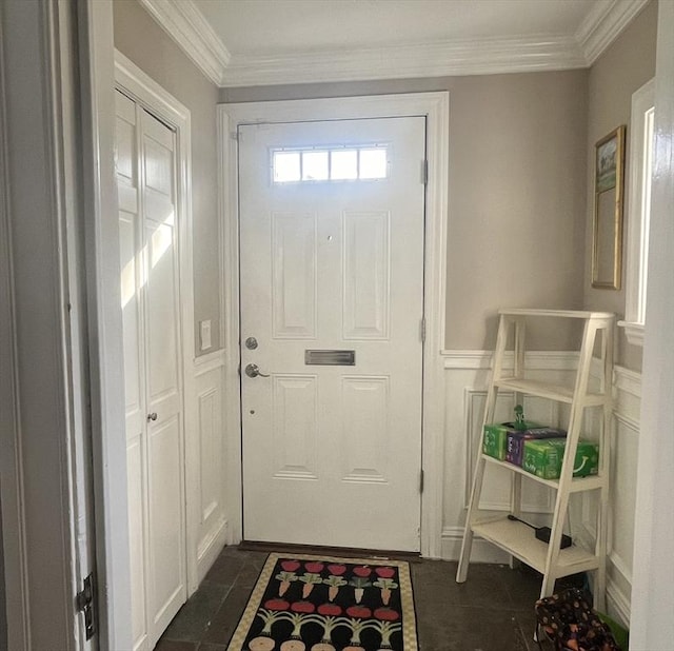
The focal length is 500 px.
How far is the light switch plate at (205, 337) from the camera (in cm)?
232.6
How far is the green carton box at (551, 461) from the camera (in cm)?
203.9
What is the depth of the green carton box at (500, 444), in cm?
226.0
